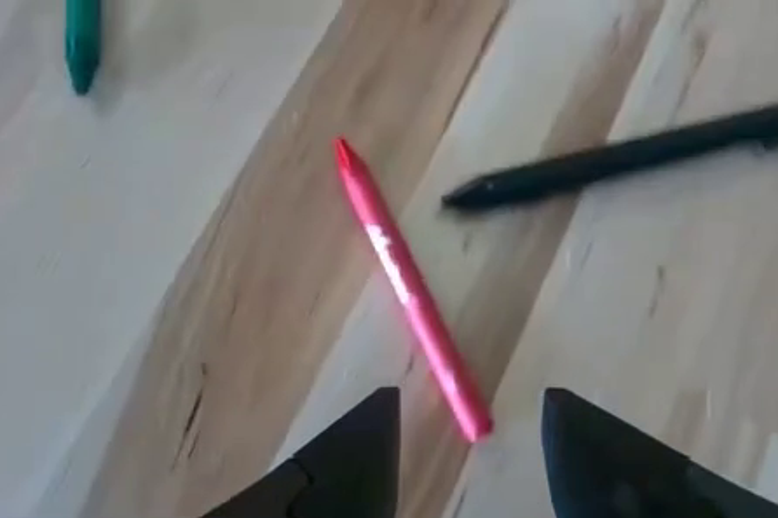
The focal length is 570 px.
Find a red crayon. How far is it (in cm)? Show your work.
Position in the image: (368, 206)
Edges: (338, 140), (482, 437)
Apparent size = √((482 − 338)² + (437 − 140)²) = 330 px
Physical size ≈ 8.7 cm
Depth = focal length × physical size / apparent size = 570 × 8.7 / 330 = 15.0 cm
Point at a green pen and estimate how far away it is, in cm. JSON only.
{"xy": [82, 58], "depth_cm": 14.5}
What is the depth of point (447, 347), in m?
0.146
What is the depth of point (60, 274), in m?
0.137
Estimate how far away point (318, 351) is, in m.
0.143
